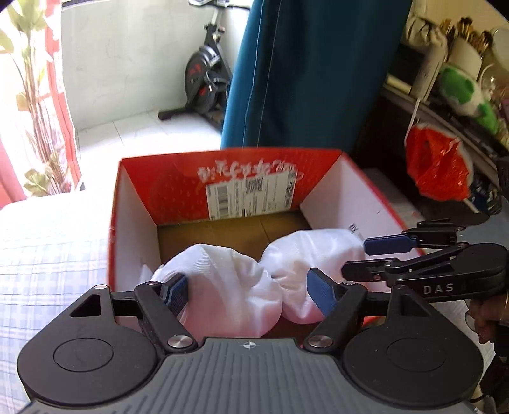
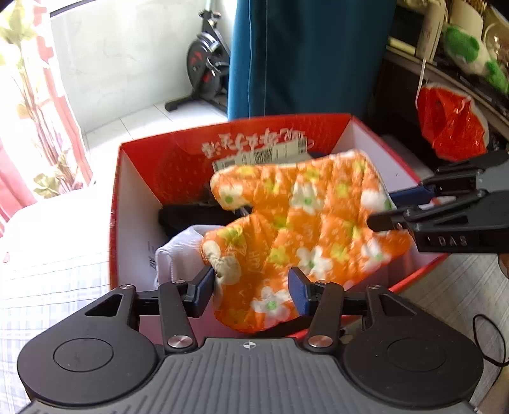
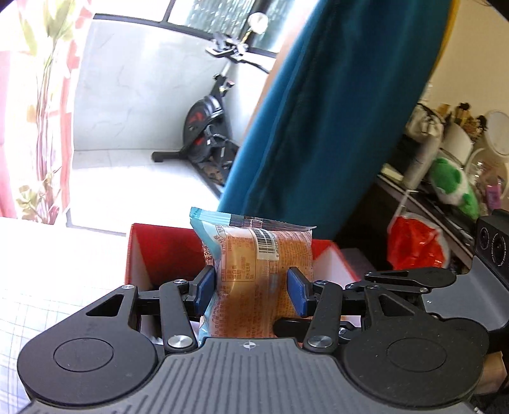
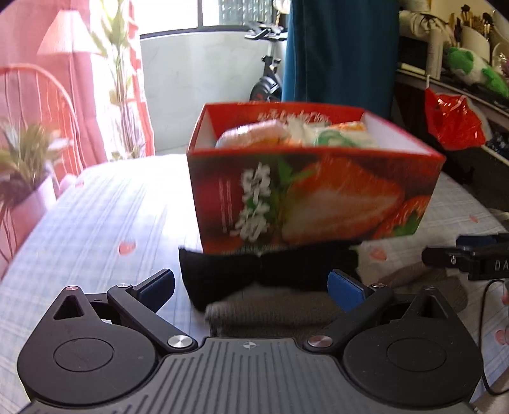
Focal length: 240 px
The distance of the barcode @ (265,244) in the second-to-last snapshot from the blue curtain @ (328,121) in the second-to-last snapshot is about 12.7in.
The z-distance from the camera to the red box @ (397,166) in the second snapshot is 9.5in.
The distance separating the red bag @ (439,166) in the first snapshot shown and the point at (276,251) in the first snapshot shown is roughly 14.2in.
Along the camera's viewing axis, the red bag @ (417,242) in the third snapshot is 15.2in out.
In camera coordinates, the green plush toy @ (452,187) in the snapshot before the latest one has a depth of 17.0in.
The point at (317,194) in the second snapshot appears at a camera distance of 8.7in.
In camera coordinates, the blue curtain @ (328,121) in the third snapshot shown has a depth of 15.2in.
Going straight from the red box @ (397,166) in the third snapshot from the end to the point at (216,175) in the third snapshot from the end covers 8.3in.
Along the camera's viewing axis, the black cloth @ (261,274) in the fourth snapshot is 8.7in out.
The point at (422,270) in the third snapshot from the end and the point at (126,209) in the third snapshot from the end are 9.9in apart.
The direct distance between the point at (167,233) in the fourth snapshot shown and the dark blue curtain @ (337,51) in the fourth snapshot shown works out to 20.9in.
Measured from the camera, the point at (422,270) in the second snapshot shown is 5.6in away.
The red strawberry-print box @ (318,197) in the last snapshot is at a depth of 9.3in.
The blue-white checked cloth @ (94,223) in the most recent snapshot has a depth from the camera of 12.6in.
